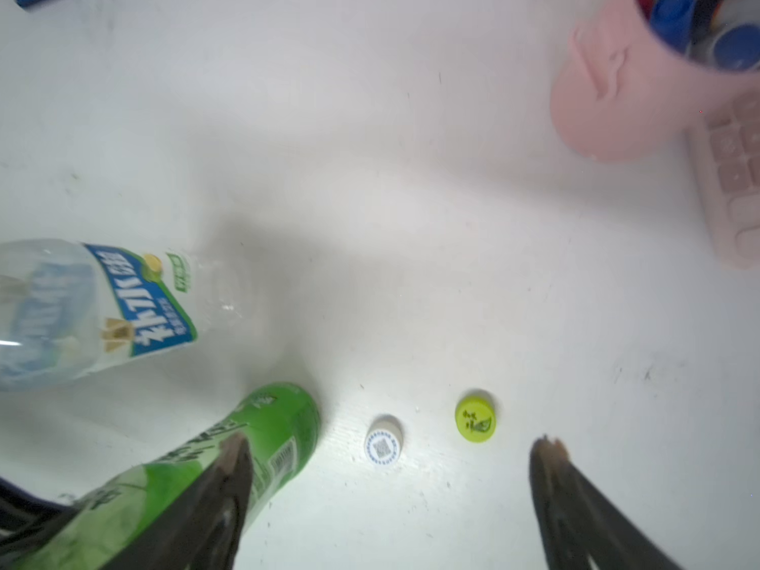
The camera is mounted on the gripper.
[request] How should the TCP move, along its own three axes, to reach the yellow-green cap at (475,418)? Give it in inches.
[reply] 2.7 inches right, 4.9 inches down, 4.7 inches forward
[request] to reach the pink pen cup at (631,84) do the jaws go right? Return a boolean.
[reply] true
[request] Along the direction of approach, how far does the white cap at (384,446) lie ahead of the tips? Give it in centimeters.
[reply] 11.8 centimeters
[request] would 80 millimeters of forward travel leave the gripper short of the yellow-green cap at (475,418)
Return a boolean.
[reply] true
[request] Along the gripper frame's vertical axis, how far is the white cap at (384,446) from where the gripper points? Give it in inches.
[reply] 6.0 inches down
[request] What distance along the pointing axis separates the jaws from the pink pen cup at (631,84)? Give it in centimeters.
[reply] 14.6 centimeters
